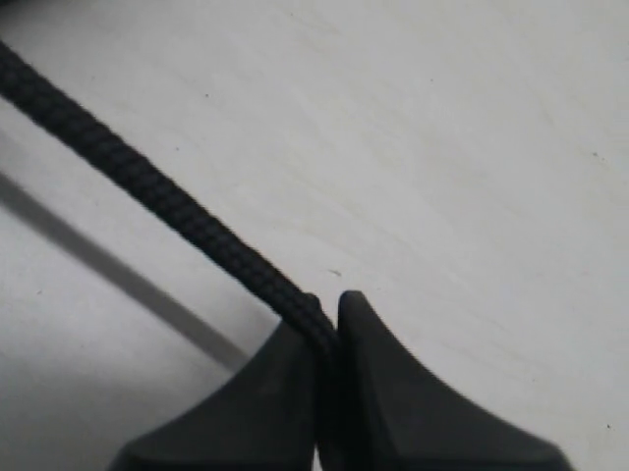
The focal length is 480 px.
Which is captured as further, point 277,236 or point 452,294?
point 452,294

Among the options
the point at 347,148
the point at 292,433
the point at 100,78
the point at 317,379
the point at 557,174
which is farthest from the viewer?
the point at 557,174

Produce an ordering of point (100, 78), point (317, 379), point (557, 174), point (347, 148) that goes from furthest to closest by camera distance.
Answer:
point (557, 174)
point (347, 148)
point (100, 78)
point (317, 379)

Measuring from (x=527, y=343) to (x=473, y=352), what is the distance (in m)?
0.031

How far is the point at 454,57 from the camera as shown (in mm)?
224

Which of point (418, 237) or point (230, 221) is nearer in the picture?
point (230, 221)

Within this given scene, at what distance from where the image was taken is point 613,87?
29.1 cm

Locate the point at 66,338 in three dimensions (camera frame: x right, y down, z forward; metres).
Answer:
(-0.060, 0.030, 0.118)

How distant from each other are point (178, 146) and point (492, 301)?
0.438 ft

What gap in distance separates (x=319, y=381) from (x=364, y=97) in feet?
0.401

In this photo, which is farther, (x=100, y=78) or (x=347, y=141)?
(x=347, y=141)

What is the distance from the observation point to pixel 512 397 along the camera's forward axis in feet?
0.606

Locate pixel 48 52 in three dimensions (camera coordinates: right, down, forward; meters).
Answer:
(-0.073, -0.045, 0.135)

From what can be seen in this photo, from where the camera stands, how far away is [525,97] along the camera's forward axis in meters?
0.243

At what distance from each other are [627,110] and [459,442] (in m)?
0.305

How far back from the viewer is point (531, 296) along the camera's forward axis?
20.5 cm

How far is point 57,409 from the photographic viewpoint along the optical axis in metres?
0.114

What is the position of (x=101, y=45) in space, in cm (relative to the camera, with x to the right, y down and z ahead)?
(-6.2, -5.0, 14.3)

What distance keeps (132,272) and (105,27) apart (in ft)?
0.241

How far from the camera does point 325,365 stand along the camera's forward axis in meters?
0.097

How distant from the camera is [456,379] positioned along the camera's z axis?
17.4 cm

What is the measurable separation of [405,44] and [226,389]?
0.177 metres

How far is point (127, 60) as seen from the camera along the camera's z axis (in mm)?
145
